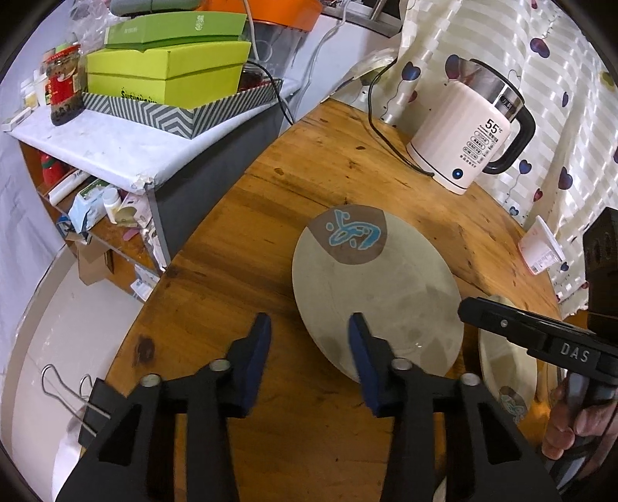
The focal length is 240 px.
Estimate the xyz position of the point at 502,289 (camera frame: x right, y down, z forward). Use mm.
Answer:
(275, 43, 248)

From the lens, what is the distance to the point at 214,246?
0.154 metres

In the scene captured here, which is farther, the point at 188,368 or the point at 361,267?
the point at 361,267

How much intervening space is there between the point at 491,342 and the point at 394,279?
131mm

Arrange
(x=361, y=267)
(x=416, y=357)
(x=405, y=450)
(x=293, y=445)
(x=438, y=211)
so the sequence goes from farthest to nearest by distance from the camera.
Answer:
(x=438, y=211) → (x=361, y=267) → (x=416, y=357) → (x=293, y=445) → (x=405, y=450)

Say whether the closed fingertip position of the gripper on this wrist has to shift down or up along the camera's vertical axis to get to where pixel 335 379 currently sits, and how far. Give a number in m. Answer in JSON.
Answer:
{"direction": "down", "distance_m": 0.038}

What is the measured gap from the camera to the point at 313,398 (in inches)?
4.71

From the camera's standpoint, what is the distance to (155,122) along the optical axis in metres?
0.203

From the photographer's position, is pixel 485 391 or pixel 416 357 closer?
pixel 485 391

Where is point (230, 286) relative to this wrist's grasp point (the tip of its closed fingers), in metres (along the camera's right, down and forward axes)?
(-0.048, -0.017, 0.012)

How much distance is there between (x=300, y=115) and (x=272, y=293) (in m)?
0.529

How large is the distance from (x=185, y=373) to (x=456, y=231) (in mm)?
334

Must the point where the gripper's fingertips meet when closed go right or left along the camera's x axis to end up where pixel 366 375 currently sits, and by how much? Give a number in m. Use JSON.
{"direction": "right", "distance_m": 0.022}

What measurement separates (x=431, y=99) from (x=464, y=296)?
0.464m

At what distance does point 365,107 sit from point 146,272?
720 millimetres

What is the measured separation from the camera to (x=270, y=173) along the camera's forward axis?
214 millimetres

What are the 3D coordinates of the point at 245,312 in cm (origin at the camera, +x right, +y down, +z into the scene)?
(-3.7, 3.3, 13.6)

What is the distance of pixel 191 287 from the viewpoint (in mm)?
134

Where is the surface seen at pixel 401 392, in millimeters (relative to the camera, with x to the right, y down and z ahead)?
(30, 43, 62)

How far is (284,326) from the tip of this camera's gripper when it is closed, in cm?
1.7

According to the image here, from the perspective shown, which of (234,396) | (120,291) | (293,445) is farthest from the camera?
(120,291)

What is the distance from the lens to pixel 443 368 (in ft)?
0.432

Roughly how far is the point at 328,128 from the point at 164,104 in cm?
23.4

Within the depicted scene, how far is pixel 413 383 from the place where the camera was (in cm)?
6.3

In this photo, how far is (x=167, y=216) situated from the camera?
0.844ft

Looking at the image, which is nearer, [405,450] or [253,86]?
[405,450]

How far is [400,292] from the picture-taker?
170 millimetres
